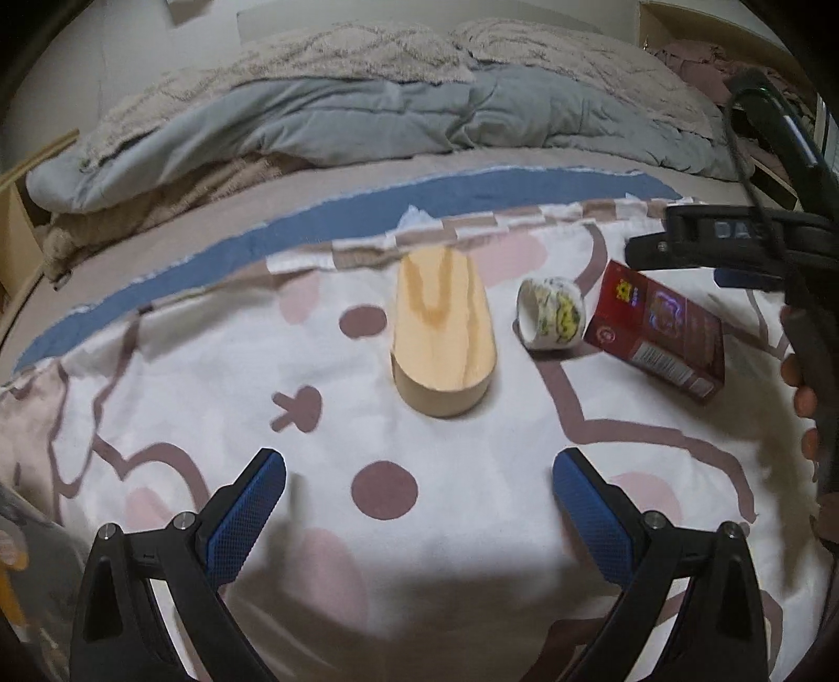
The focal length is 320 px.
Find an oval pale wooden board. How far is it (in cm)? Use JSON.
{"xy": [444, 342], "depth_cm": 13.1}
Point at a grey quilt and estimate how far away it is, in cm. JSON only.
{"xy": [327, 121], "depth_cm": 33.1}
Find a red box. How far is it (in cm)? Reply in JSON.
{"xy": [648, 325], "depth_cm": 13.1}
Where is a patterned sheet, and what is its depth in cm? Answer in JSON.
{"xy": [418, 550], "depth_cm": 10.0}
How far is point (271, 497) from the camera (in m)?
0.097
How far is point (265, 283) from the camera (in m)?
0.162
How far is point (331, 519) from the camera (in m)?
0.108
